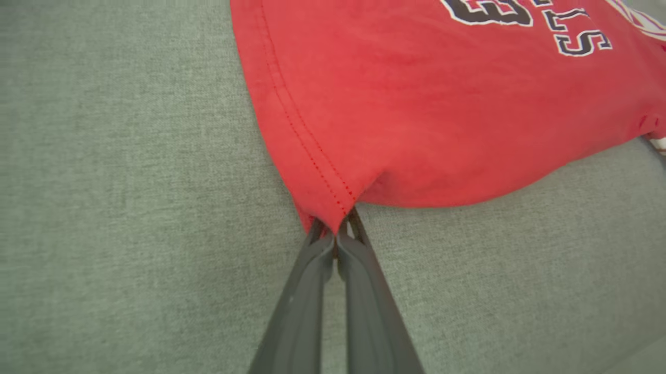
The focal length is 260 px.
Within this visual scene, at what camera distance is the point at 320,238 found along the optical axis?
8.4 cm

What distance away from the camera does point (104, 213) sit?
9.6 cm

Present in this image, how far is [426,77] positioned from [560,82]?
0.100 m

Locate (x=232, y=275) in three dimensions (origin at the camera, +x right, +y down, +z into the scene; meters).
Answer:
(-0.037, 0.037, 0.097)

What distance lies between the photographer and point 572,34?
7.18 inches

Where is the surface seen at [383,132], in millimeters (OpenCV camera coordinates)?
(26, -22, 122)

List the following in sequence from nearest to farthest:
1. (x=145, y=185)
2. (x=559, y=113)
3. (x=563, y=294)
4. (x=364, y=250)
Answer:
1. (x=364, y=250)
2. (x=145, y=185)
3. (x=563, y=294)
4. (x=559, y=113)

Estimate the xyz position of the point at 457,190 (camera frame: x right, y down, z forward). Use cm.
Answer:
(6.2, 0.6, 12.2)

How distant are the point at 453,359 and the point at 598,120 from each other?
0.169 metres

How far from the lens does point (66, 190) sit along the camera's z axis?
96mm

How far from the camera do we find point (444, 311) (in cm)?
11.0

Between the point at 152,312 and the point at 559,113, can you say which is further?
the point at 559,113

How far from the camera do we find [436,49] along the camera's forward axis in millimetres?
147

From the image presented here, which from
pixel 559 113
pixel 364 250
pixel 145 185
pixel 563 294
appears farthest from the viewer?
pixel 559 113

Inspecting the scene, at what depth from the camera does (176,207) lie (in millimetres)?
100

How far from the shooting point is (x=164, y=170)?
0.340 ft

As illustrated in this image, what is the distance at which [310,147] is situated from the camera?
0.111 m

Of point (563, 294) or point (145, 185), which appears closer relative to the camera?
point (145, 185)

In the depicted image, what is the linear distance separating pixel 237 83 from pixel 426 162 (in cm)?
9.7

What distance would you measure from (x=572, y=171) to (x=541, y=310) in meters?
0.083

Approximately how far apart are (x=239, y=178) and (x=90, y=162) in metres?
0.060

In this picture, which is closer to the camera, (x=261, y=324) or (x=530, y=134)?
(x=261, y=324)

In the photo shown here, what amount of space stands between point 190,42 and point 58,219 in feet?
0.318
